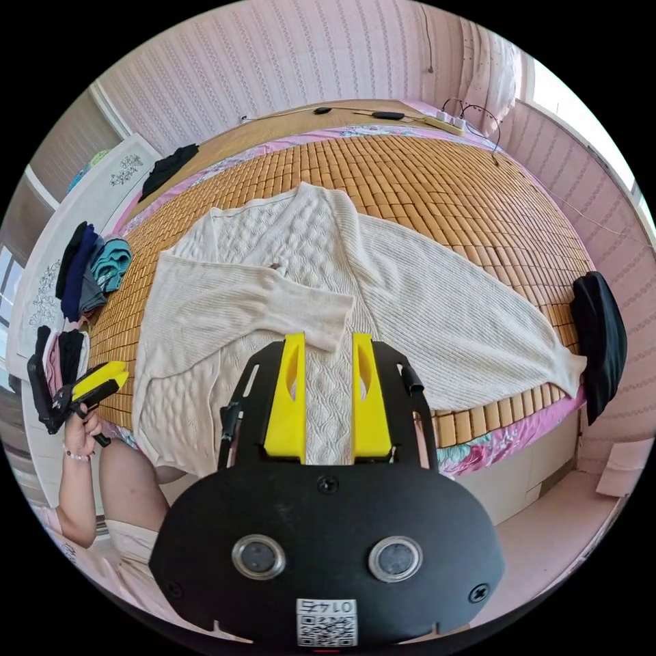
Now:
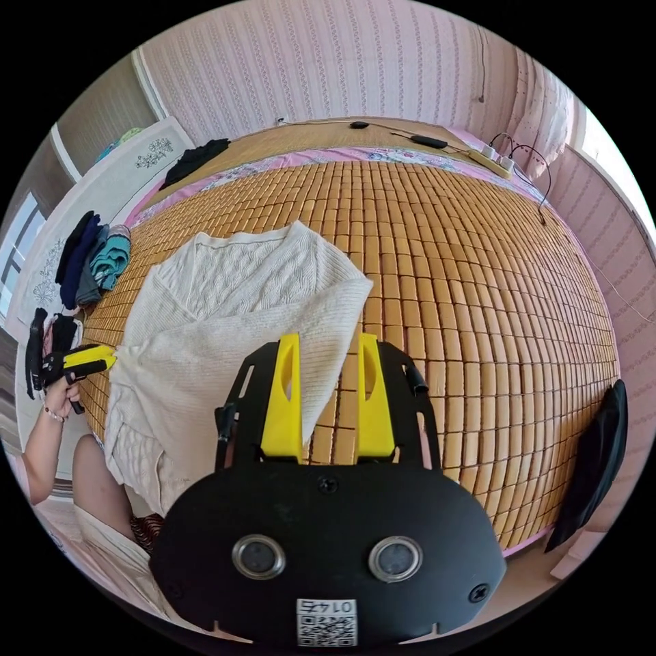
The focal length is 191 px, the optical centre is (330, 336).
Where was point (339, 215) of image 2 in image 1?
[333, 176]
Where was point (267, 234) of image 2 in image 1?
[278, 196]
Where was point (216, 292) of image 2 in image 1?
[246, 241]
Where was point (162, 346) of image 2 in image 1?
[200, 294]
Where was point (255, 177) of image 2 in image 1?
[244, 164]
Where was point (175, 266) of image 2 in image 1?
[193, 238]
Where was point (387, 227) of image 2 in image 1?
[372, 178]
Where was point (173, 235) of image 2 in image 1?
[178, 222]
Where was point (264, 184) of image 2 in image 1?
[257, 167]
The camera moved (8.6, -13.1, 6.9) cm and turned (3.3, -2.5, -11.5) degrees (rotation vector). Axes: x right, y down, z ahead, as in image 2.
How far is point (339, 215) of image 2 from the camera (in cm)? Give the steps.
Same point in image 1: (333, 176)
Lens distortion: too large to triangulate
Estimated depth ≈ 34.6 cm
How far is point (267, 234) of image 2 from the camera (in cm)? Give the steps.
Same point in image 1: (278, 196)
Lens distortion: too large to triangulate
Estimated depth ≈ 34.8 cm
